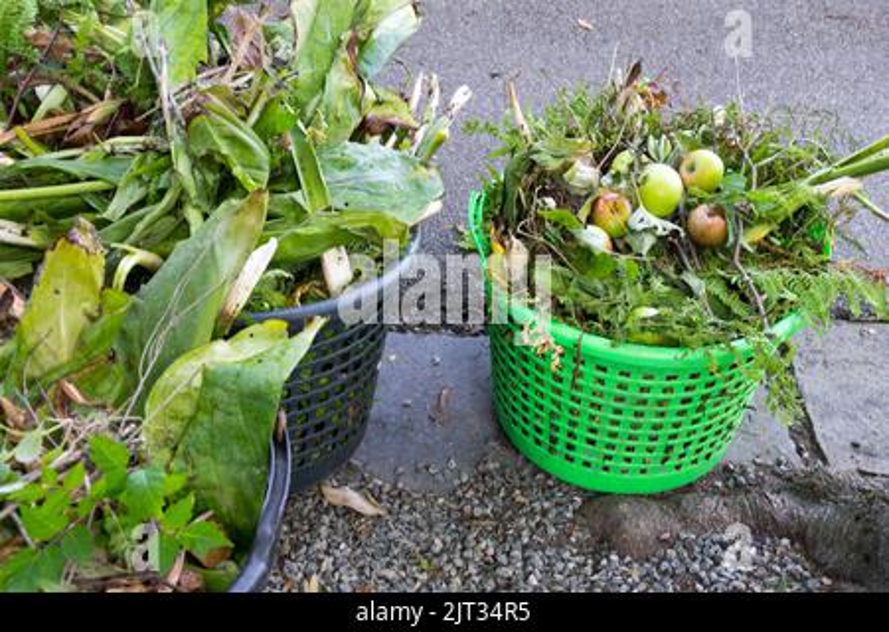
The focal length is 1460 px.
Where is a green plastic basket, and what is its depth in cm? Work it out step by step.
Pixel: (613, 399)
Opposite edges: (490, 356), (731, 435)
Span in pixels = √((731 - 490)² + (435 - 356)²) = 254 px
Actual span ≈ 33.5 cm
Depth = focal length × actual span / span in pixels = 1460 × 33.5 / 254 = 192.6 cm
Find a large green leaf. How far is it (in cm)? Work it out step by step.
Pixel: (232, 421)
Opposite edges: (214, 516), (257, 326)
Span in pixels = √((257 - 214)² + (516 - 326)²) = 195 px
Actual span ≈ 19.4 cm
Depth = focal length × actual span / span in pixels = 1460 × 19.4 / 195 = 145.3 cm
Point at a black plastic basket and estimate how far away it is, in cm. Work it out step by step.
Pixel: (334, 380)
Opposite edges: (299, 490), (415, 230)
Span in pixels = √((415 - 299)² + (490 - 230)²) = 285 px
Actual span ≈ 37.0 cm
Depth = focal length × actual span / span in pixels = 1460 × 37.0 / 285 = 189.5 cm
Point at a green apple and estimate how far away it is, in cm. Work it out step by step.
Pixel: (660, 190)
Opposite edges: (658, 162), (662, 218)
Span in pixels = √((662 - 658)² + (218 - 162)²) = 56 px
Actual span ≈ 7.3 cm
Depth = focal length × actual span / span in pixels = 1460 × 7.3 / 56 = 190.3 cm
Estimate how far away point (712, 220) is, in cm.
190.9
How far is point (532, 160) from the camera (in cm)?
195.8
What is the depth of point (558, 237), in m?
1.92
